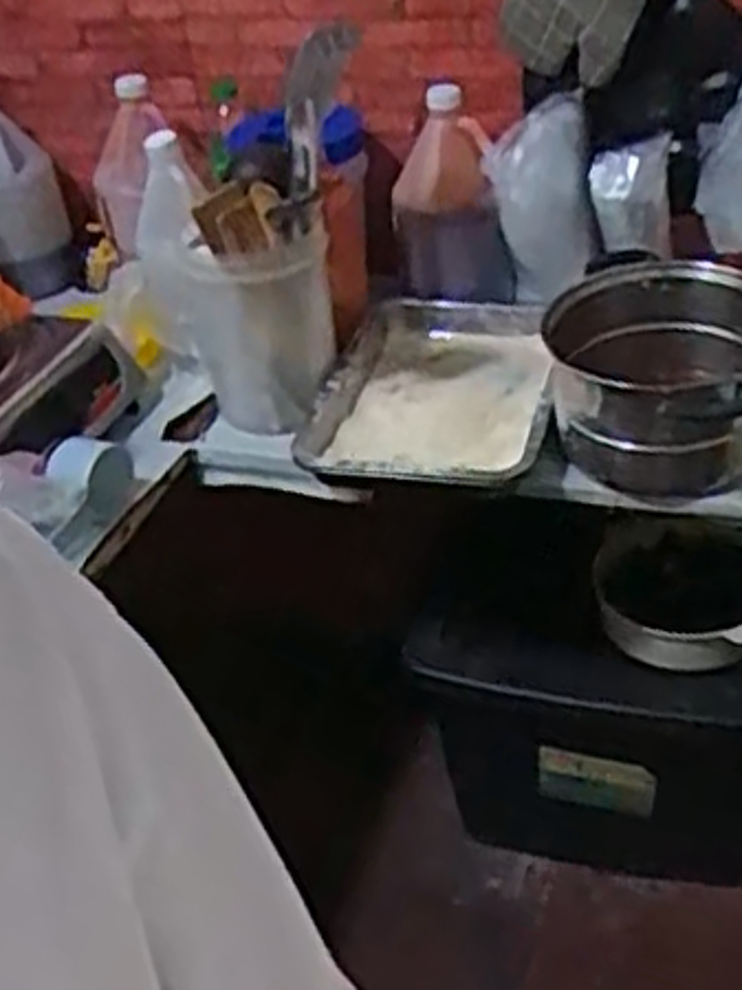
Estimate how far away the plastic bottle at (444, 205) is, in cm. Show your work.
Edge pixels: (430, 84), (485, 302)
Actual size ≈ 27.6 cm
Apparent size = sqrt((485 - 430)^2 + (302 - 84)^2) = 225 px
Focal length ≈ 1260 px
Distance from the camera = focal length * actual size / apparent size = 1260 * 27.6 / 225 = 154.6 cm
